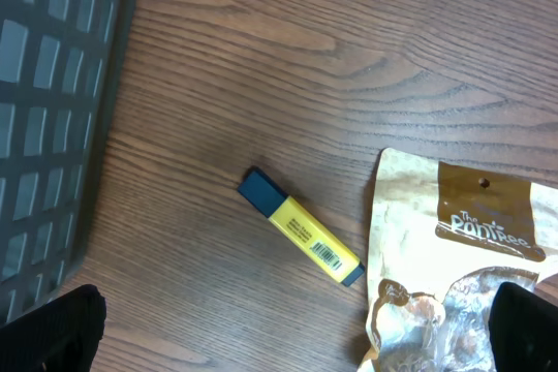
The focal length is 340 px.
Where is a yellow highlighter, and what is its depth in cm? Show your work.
Position in the image: (261, 191)
Edge pixels: (246, 177), (357, 278)
Size in the image = sqrt((357 - 246)**2 + (278 - 177)**2) = 150 px
True size ~ 11.5 cm
Depth = focal length * true size / size in the image = 340 * 11.5 / 150 = 26.1 cm
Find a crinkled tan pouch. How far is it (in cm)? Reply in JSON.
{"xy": [477, 228], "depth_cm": 22.5}
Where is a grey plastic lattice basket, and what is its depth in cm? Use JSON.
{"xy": [38, 48], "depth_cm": 16.0}
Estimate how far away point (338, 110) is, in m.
0.26
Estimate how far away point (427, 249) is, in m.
0.23
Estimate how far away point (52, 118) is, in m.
0.18
